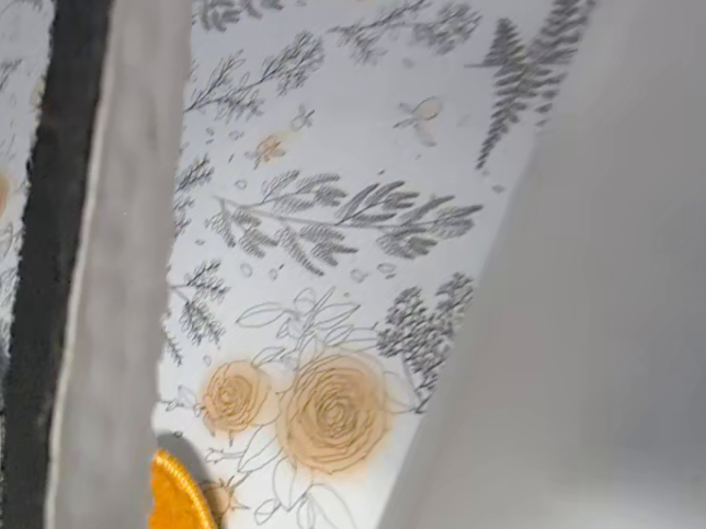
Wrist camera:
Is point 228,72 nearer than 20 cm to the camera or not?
No
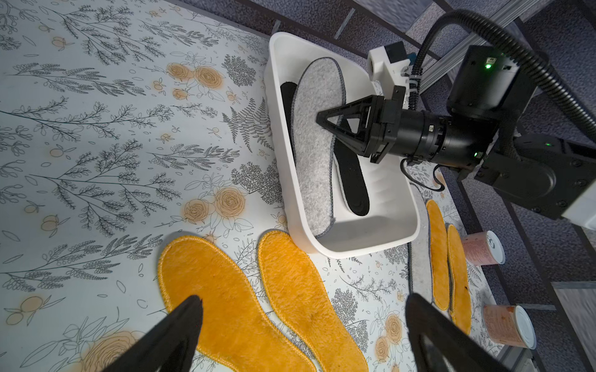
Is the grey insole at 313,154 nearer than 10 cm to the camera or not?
No
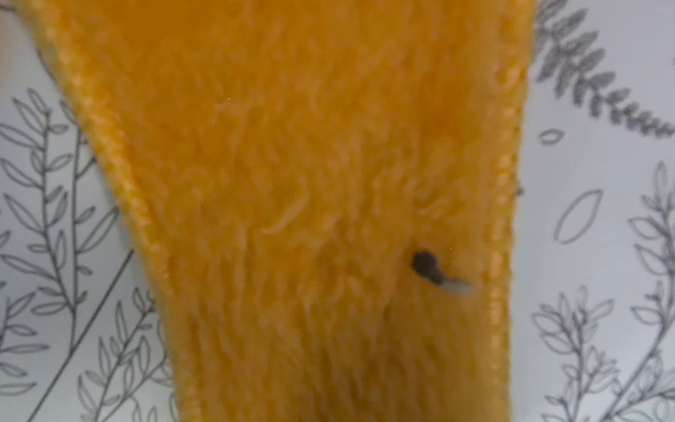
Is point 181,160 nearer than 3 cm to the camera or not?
No
